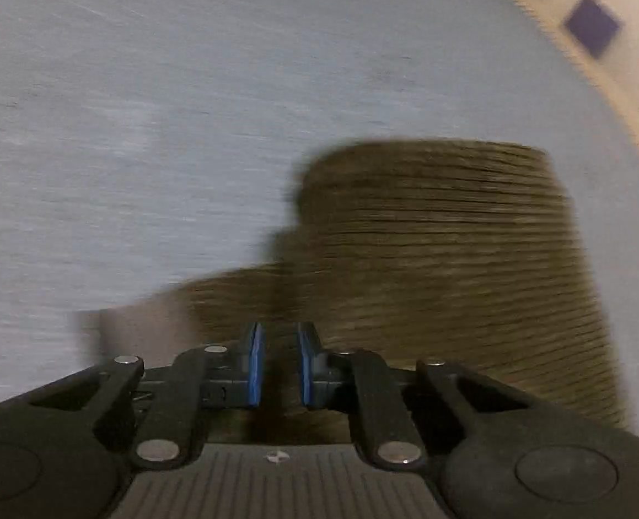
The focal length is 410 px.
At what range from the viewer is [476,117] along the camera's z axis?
0.489 metres

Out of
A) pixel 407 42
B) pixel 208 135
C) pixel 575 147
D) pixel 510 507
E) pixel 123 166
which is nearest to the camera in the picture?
pixel 510 507

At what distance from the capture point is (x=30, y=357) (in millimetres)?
177

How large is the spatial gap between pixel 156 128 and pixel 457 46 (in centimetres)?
54.8

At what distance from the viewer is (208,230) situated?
26.0cm

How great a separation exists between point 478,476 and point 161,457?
0.173 ft

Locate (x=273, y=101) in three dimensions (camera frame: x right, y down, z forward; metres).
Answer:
(-0.039, -0.141, 0.346)

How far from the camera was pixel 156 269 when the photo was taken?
0.763 feet

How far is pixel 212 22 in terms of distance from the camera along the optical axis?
37.6 centimetres

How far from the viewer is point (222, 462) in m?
0.062

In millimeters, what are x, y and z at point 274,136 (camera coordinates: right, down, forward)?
(-36, -100, 325)

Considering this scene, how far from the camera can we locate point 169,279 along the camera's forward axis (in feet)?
0.765

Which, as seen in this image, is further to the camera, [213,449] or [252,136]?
[252,136]

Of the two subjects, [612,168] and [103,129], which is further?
[612,168]

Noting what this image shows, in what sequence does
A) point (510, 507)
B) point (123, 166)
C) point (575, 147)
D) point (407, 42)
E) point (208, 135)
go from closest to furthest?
point (510, 507), point (123, 166), point (208, 135), point (407, 42), point (575, 147)

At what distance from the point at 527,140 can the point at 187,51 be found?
0.468m

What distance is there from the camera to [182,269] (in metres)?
0.240

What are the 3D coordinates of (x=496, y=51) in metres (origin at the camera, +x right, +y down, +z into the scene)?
(0.358, -0.399, 0.680)

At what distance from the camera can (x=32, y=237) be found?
206mm

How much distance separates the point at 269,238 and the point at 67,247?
0.435 ft

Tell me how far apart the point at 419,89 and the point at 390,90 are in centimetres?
5.3

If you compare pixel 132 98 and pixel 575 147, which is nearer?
pixel 132 98

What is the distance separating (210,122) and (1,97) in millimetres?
181
